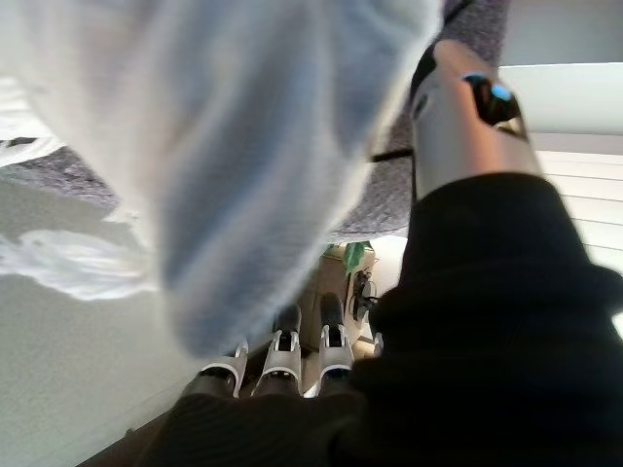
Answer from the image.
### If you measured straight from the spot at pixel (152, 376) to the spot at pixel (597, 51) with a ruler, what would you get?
approx. 142.7 cm

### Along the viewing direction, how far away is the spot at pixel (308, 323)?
approx. 154.2 cm

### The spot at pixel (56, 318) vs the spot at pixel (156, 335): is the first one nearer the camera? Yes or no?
yes

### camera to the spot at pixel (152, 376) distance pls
approx. 99.8 cm

